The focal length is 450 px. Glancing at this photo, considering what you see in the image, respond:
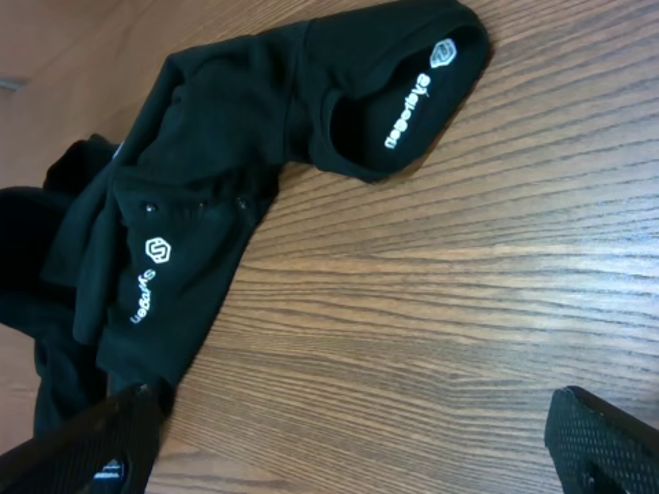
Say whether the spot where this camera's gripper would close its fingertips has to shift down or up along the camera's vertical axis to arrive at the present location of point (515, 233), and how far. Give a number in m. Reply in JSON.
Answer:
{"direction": "up", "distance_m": 0.042}

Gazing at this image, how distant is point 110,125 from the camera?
603 mm

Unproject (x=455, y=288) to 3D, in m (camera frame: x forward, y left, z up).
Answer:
(0.259, -0.074, -0.025)

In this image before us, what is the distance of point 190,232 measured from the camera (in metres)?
0.38

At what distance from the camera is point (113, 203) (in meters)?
0.39

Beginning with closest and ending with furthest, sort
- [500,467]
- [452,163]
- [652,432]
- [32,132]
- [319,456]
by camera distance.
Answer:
[652,432]
[500,467]
[452,163]
[319,456]
[32,132]

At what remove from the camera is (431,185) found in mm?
277

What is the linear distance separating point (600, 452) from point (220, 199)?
0.31 metres

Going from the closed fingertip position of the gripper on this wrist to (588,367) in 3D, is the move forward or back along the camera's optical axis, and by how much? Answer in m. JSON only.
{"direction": "forward", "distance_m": 0.115}

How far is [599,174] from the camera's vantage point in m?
0.21

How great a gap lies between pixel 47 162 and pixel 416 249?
708mm

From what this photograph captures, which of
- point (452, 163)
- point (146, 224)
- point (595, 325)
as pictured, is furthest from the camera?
point (146, 224)

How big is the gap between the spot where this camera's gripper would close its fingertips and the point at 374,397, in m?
0.20

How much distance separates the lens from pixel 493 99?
0.26 metres

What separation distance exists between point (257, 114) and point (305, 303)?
0.462 ft

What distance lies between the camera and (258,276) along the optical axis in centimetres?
37.3

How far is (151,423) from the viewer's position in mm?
94

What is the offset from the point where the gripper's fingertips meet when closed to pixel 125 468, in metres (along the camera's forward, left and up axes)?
(-0.011, 0.043, -0.007)

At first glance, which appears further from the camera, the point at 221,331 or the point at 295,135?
the point at 221,331

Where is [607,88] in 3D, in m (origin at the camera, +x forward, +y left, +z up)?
(0.217, -0.141, 0.081)

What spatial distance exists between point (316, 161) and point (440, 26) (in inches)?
4.69

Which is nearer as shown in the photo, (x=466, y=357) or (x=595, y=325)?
(x=595, y=325)

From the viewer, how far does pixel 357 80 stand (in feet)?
0.98

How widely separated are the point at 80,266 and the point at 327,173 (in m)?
0.27

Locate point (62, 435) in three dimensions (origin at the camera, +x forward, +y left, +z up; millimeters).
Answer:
(70, 41, -29)

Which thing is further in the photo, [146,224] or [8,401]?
[8,401]

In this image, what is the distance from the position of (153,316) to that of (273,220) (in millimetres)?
149
